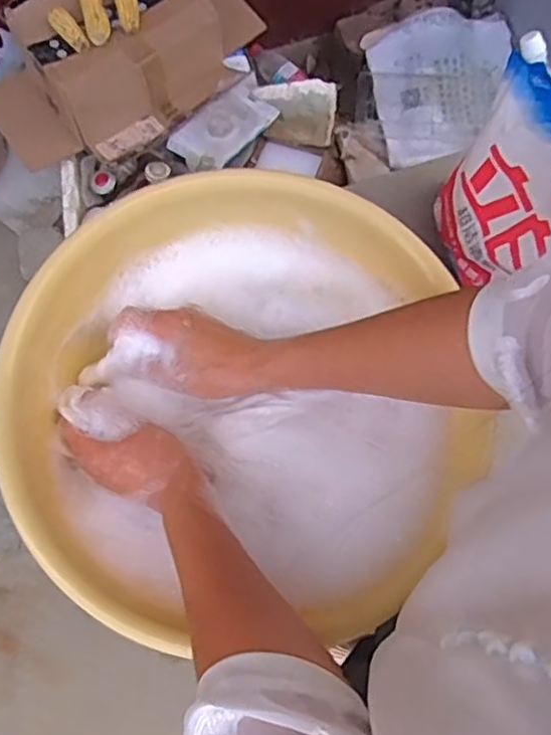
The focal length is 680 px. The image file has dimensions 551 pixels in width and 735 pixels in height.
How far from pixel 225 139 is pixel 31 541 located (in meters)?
1.008

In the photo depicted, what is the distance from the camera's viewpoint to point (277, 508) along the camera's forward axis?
1.758ft

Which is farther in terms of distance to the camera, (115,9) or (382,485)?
(115,9)

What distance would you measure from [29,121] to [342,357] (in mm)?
1092

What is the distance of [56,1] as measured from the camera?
4.274 ft

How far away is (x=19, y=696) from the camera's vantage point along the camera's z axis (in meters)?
1.344

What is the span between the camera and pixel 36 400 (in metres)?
0.558

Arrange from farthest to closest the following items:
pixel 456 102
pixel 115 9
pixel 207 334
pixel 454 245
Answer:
pixel 456 102 > pixel 115 9 > pixel 454 245 > pixel 207 334

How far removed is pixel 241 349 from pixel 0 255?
1.259 m

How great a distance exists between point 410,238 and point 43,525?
0.369 m

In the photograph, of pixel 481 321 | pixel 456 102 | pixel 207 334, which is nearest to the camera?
pixel 481 321

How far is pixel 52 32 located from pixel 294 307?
1.010 meters

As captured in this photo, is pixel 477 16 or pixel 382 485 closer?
pixel 382 485

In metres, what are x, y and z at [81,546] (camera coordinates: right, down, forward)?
(-0.151, 0.140, 0.516)

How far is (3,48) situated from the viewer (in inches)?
56.06

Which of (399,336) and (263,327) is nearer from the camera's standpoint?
(399,336)

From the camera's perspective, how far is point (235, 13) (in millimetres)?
1385

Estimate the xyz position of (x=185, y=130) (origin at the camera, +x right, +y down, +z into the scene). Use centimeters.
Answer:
(-17.0, -44.5, 129.0)

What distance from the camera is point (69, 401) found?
57.4 cm

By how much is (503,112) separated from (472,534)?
0.725 metres

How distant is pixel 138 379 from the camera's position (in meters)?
0.602

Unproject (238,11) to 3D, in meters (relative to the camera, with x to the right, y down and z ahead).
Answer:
(-0.075, -0.711, 1.388)

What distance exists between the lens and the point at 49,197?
1.647 meters
